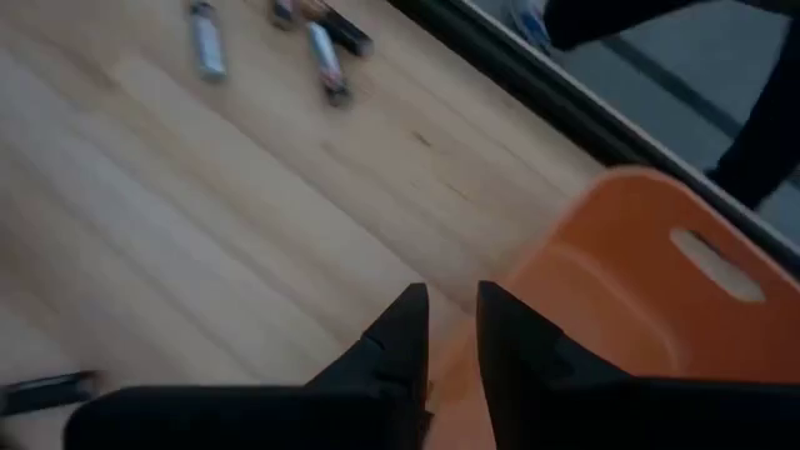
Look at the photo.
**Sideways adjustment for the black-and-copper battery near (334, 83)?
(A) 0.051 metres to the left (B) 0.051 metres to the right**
A

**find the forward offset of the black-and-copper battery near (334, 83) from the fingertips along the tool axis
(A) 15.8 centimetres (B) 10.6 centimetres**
A

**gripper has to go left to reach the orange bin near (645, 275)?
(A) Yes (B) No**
B

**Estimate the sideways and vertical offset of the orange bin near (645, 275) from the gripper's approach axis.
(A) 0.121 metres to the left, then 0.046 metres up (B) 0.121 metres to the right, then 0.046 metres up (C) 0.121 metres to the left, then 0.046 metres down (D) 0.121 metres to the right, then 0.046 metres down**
D

